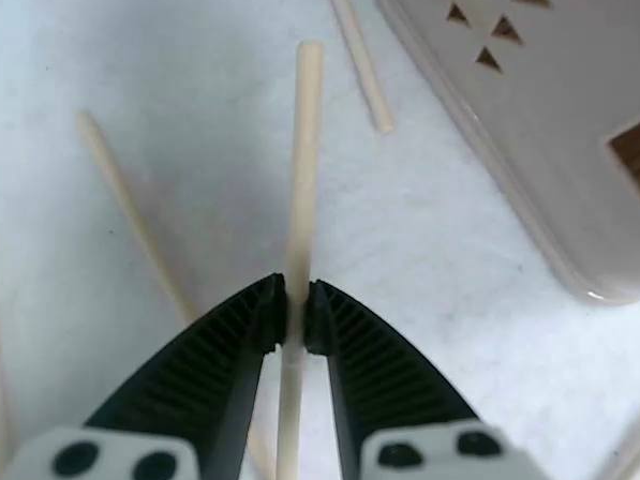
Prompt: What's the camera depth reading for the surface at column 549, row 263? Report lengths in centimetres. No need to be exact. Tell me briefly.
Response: About 16 cm from the camera.

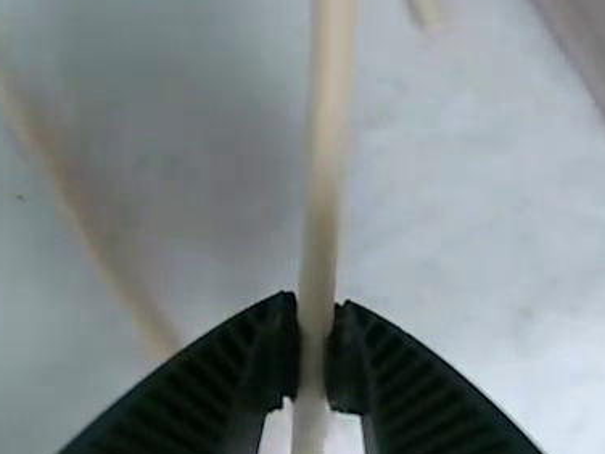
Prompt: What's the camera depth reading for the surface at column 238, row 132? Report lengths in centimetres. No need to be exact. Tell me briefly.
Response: About 17 cm from the camera.

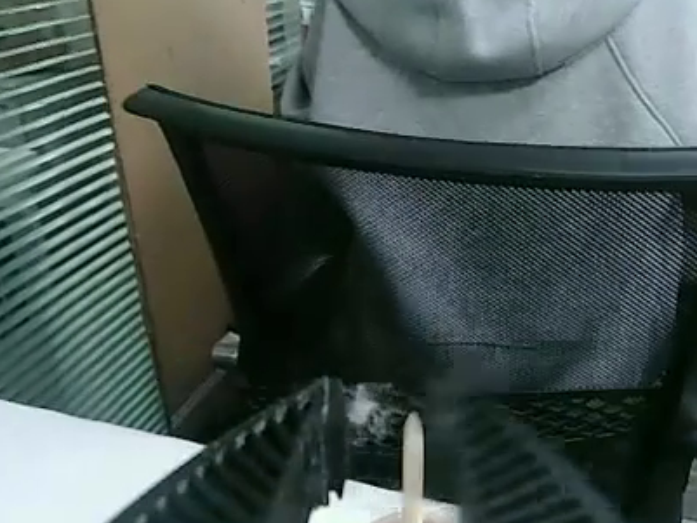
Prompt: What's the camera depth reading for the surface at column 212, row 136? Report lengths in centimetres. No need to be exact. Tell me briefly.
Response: About 59 cm from the camera.

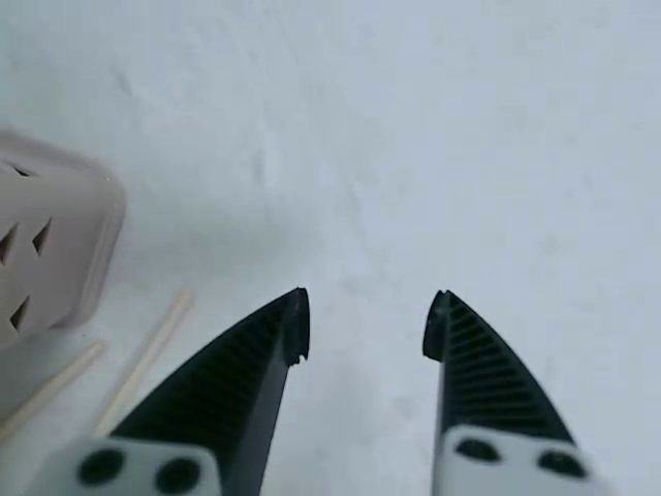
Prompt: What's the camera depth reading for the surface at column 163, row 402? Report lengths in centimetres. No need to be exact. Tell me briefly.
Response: About 9 cm from the camera.

